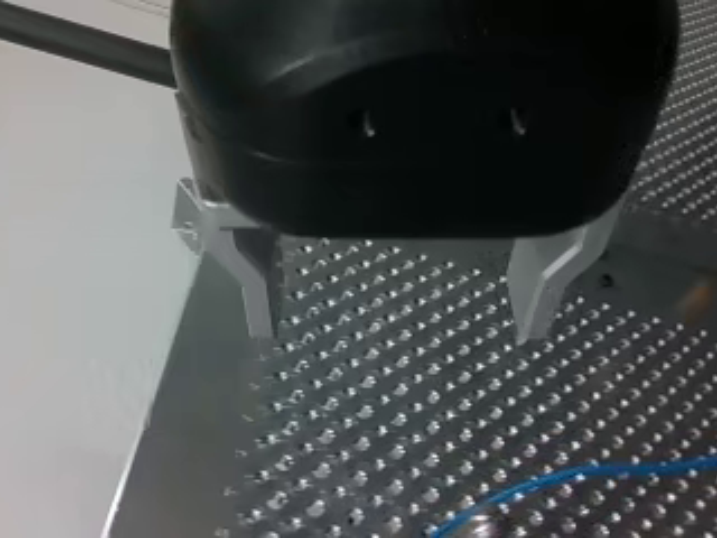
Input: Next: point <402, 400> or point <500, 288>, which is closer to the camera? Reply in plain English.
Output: That's point <402, 400>.
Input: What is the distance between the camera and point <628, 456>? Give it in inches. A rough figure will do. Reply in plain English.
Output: Its depth is about 16 inches.
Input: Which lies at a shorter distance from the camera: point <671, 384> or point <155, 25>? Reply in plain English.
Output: Closer: point <671, 384>
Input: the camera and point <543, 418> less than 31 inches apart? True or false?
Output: True
